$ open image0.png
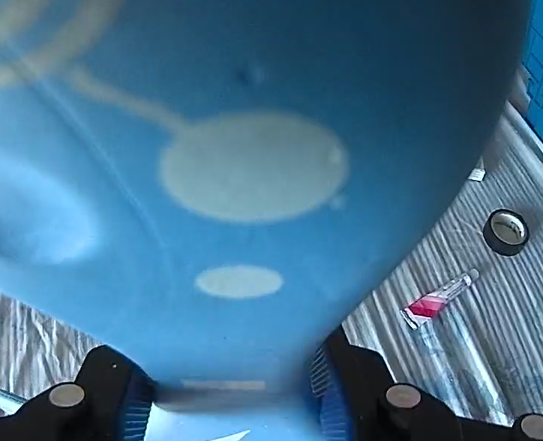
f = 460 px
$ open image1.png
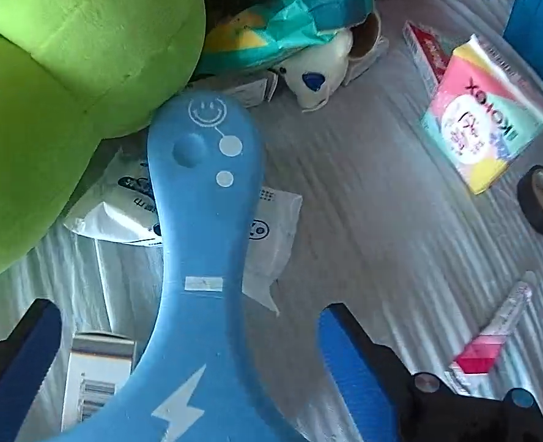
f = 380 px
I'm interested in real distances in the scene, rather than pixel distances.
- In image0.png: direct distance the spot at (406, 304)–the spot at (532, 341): 5.8 in
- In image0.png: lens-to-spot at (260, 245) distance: 2.3 in
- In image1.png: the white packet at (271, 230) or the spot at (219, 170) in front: the spot at (219, 170)
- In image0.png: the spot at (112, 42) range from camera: 1.5 in
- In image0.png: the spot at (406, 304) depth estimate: 17.5 in
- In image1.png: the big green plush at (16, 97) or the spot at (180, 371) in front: the big green plush at (16, 97)
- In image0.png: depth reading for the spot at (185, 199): 2.0 in
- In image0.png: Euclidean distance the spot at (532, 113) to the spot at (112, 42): 27.3 in
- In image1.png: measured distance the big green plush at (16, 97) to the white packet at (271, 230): 5.1 in
